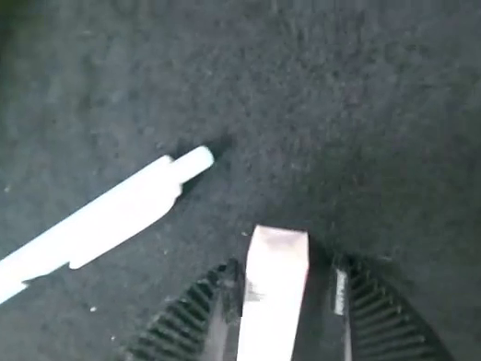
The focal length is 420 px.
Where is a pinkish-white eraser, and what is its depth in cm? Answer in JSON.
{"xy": [268, 331], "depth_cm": 12.9}
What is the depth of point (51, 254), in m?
0.133
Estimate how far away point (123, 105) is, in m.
0.109
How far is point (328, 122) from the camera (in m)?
0.109
